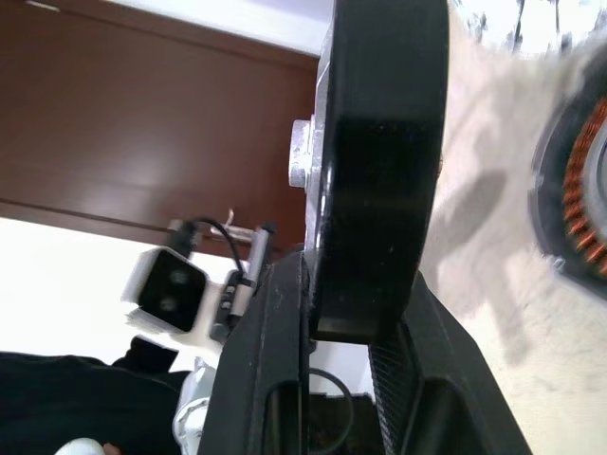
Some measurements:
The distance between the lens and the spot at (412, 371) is 6.1 cm.
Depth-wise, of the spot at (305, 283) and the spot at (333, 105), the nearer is the spot at (333, 105).
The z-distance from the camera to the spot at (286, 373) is 5.9 cm.
